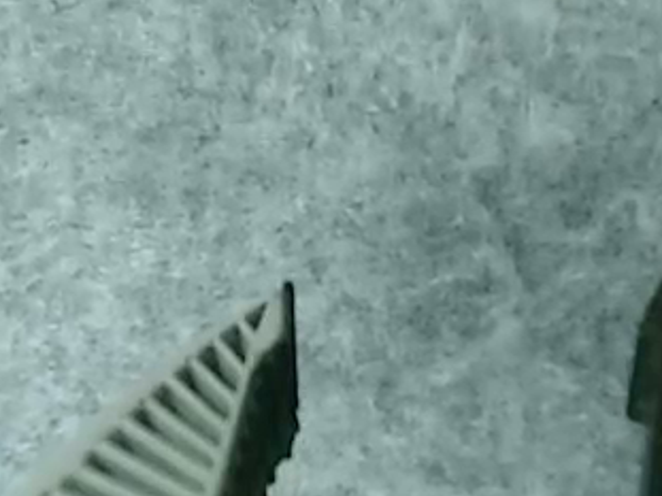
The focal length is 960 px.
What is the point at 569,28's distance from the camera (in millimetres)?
146

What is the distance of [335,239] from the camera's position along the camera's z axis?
0.154 metres

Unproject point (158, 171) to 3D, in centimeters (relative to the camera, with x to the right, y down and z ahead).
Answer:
(-2.8, -1.2, 15.8)

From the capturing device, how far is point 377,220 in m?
0.153

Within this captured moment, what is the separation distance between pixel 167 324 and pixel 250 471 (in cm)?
6.0

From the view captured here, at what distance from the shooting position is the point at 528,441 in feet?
0.494

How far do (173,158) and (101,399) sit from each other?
0.136ft

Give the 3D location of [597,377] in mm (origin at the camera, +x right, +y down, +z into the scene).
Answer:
(42, 20, 149)

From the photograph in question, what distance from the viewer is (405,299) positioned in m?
0.153

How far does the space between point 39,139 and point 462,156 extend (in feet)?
0.227

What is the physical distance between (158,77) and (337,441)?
0.215ft

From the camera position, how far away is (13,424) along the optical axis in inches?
6.48

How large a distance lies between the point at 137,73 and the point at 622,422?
3.75 inches

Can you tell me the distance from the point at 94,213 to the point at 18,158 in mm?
16

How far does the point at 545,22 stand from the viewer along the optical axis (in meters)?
0.147

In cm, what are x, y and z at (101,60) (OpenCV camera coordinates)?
(-3.7, -3.0, 15.8)

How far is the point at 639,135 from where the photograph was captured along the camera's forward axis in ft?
0.477

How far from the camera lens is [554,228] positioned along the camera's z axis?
148 mm
